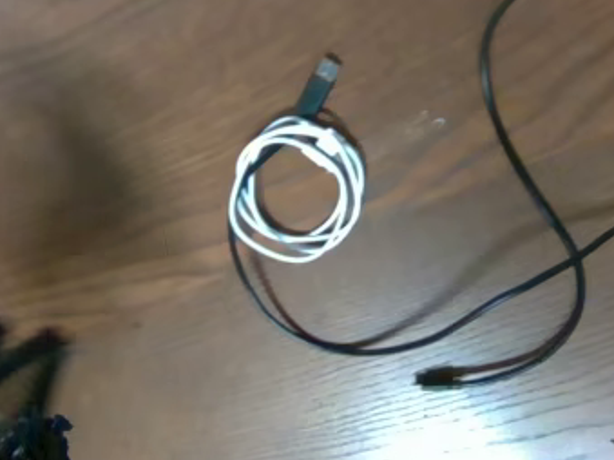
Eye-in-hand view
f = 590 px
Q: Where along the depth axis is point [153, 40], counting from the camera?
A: 43 centimetres
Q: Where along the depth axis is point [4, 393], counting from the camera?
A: 31 centimetres
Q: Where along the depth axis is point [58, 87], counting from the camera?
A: 46 centimetres
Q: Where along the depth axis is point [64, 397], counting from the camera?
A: 49 centimetres
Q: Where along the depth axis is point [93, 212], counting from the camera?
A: 46 centimetres
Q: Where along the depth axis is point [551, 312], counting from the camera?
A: 35 centimetres
